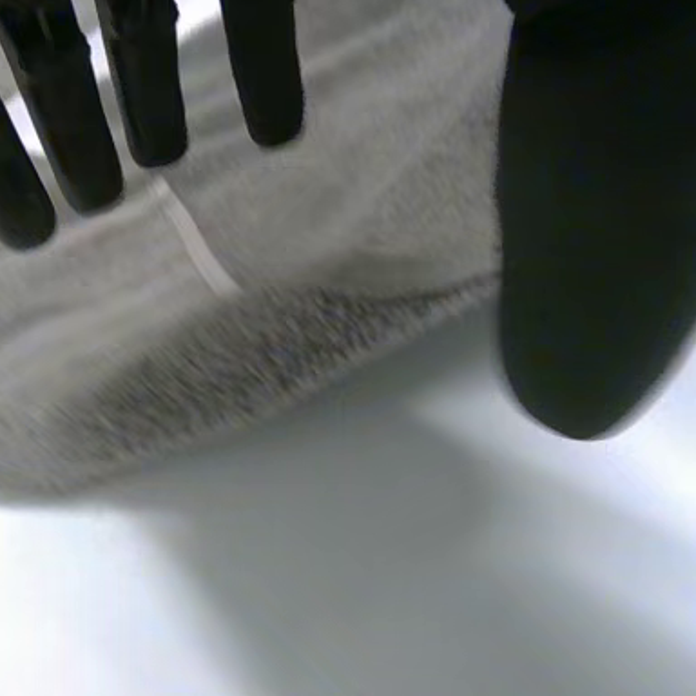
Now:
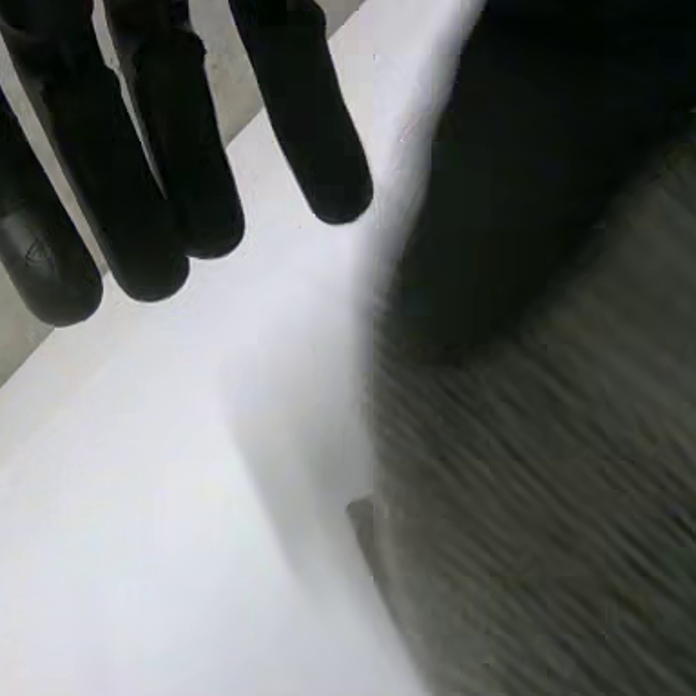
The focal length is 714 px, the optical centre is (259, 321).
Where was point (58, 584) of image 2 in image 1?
out of view
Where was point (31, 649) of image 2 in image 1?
out of view
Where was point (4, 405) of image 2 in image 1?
out of view
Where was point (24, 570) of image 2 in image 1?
out of view
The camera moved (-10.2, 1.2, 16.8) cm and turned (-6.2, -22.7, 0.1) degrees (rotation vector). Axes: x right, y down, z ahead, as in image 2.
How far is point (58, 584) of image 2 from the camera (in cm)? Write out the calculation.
Match in image 1: out of view, so can't triangulate
Estimated depth ≈ 30.0 cm
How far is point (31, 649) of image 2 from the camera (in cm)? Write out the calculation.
Match in image 1: out of view, so can't triangulate
Estimated depth ≈ 28.1 cm
